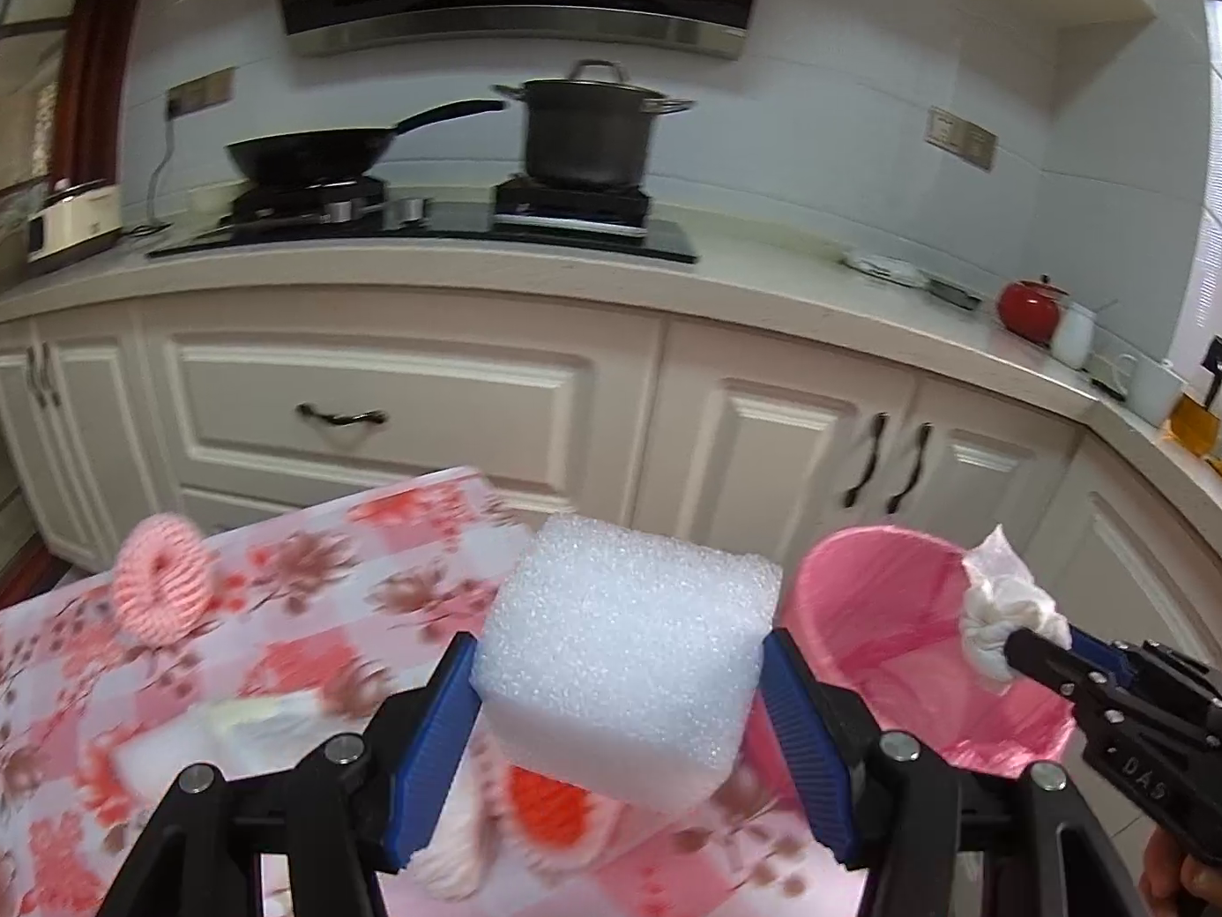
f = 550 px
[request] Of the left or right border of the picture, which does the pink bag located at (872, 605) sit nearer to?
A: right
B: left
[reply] A
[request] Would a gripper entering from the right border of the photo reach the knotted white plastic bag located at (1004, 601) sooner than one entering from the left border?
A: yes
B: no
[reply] A
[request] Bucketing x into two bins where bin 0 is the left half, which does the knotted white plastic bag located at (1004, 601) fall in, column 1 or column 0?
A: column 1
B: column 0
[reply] A
